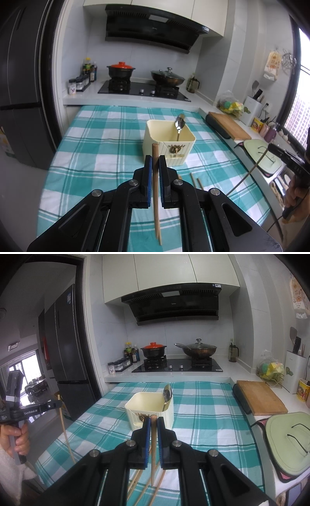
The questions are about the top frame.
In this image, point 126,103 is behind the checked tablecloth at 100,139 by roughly 11 inches.
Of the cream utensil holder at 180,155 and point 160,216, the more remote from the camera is the cream utensil holder at 180,155.
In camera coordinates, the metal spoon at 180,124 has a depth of 18 inches.
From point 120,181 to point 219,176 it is 15 inches.
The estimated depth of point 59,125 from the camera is 25 inches.
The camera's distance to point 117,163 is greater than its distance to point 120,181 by 2 inches.
